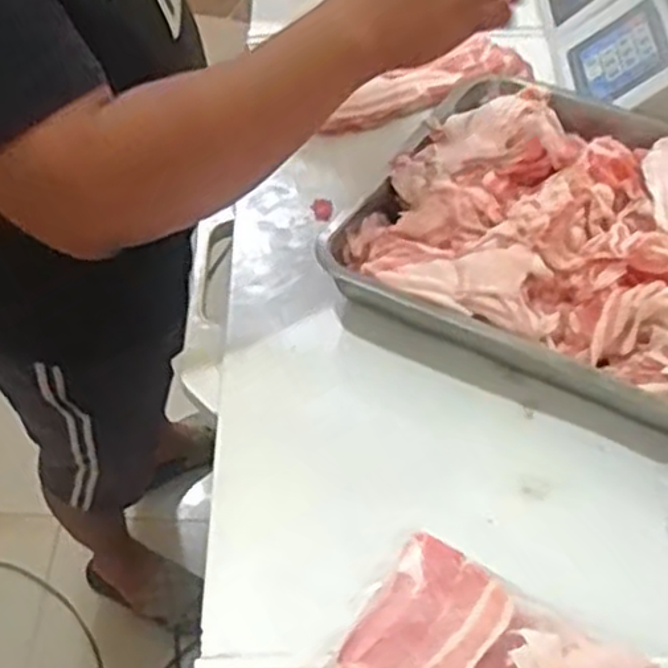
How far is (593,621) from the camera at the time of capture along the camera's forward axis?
0.55m

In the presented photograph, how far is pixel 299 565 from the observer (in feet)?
1.92

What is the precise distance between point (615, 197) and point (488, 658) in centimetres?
41.0

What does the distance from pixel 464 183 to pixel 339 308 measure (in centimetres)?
14.2

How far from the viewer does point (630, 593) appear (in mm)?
557

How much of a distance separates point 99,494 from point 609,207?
925 mm

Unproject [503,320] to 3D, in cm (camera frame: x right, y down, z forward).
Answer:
(12.3, -0.7, 66.6)

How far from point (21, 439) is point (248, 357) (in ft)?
5.06

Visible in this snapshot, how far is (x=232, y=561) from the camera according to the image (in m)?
0.59

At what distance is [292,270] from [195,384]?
148 mm

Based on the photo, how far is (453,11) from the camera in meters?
0.69

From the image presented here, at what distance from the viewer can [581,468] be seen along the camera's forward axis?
0.62 metres

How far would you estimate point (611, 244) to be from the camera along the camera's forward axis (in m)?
0.68

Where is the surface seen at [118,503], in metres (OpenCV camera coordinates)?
(-0.350, 0.274, 1.397)

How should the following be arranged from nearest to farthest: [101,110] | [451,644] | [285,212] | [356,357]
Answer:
[451,644] < [101,110] < [356,357] < [285,212]

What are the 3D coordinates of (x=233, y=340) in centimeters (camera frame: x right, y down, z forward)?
(-8.4, 0.7, 73.4)

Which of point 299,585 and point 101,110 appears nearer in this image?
point 299,585

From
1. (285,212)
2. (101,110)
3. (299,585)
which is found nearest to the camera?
(299,585)

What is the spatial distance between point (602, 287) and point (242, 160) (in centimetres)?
28.4

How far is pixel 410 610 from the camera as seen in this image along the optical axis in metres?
0.52

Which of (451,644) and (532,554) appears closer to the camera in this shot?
(451,644)

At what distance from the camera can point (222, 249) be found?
32.36 inches

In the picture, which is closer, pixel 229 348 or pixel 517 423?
pixel 517 423
